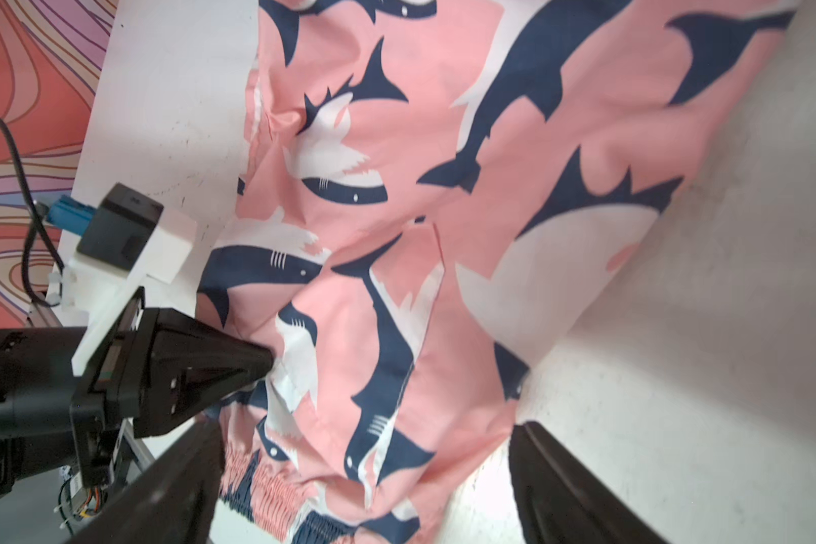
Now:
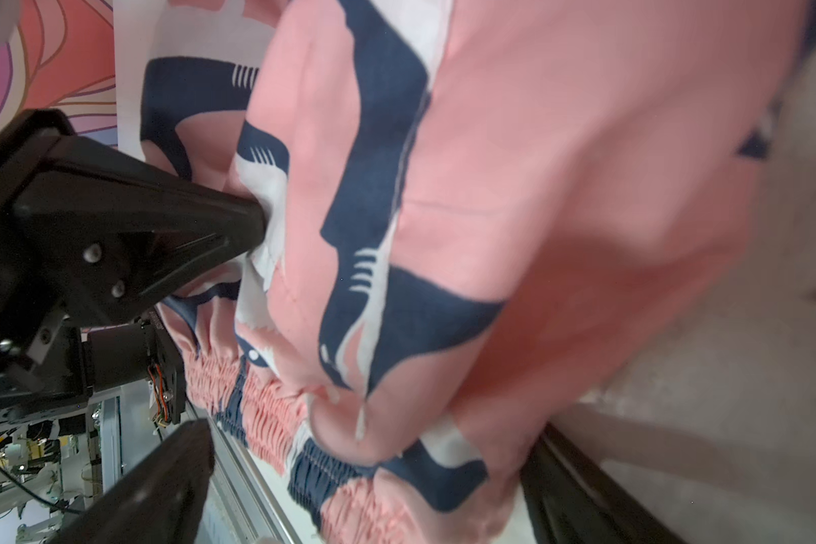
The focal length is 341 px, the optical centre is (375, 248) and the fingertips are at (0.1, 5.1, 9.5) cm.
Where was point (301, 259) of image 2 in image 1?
[331, 405]
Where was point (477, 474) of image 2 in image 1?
[415, 526]
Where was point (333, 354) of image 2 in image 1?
[356, 463]
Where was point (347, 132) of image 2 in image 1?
[372, 357]
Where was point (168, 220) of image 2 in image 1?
[222, 361]
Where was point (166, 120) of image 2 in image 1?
[222, 287]
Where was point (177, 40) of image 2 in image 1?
[236, 234]
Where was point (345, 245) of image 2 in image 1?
[367, 409]
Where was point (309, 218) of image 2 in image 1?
[343, 387]
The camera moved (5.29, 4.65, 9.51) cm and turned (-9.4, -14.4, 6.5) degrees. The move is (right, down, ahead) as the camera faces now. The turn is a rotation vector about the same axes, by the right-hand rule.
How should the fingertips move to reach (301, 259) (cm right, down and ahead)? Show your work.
In image 1: (331, 405)
Lens distortion: small
Corrected for the turn = (331, 405) rotated by (9.4, 14.4, -6.5) degrees = (431, 341)
Disparity in x = 431 − 301 = 130 px
Pixels from centre = 431 − 375 = 56 px
Depth = (focal length × move right − pixels from centre × move ahead) ÷ disparity = (341 × 5.29 − 56 × 9.51) ÷ 130 = (1803.89 − 532.56) ÷ 130 = 1271.33 ÷ 130 = 9.8 cm
Right of the camera = (x − centre x) × depth ÷ focal length = (301 − 375) × 9.8 ÷ 341 = -2.1 cm
Down from the camera = (y − centre y) × depth ÷ focal length = (259 − 248) × 9.8 ÷ 341 = 0.3 cm
From the fingertips = (right, down, depth) − fingertips = (-2.1, 0.3, 9.8) − (0.1, 5.1, 9.5) = (-2.2, -4.8, 0.3) cm
Would closing now pinch that exact spot? no
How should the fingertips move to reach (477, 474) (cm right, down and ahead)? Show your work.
In image 1: (415, 526)
Lens distortion: small, but non-square pixels can throw off triangulation
Estimated depth ≈ 8.1 cm
Right of the camera ≈ 2.4 cm
Down from the camera ≈ 5.0 cm
From the fingertips = (right, down, depth) − fingertips = (2.4, 5.0, 8.1) − (0.1, 5.1, 9.5) = (2.3, -0.1, -1.4) cm
Would closing now pinch that exact spot? maybe
